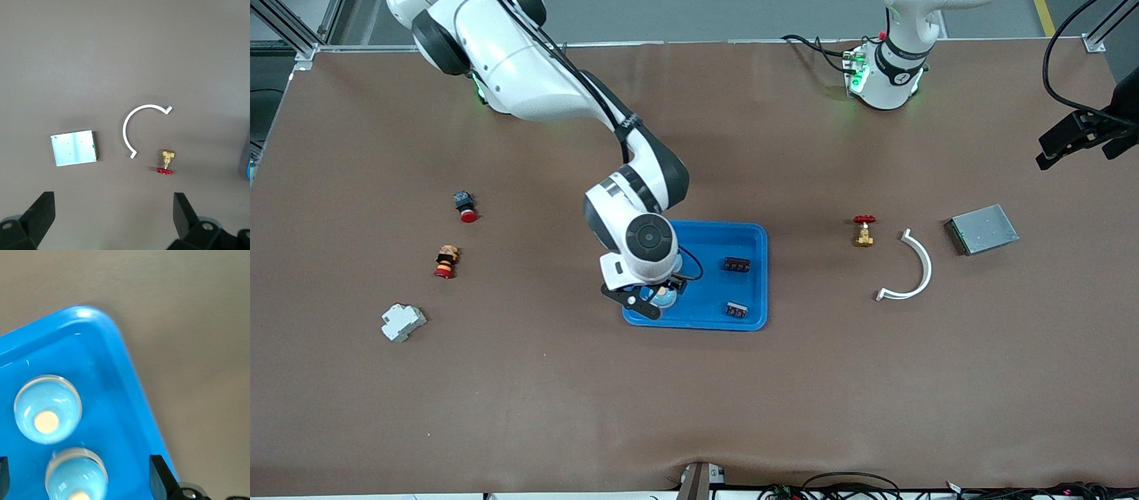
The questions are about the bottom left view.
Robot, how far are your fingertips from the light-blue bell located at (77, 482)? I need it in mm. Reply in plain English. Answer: The light-blue bell located at (77, 482) sits 72mm from the gripper's fingertips.
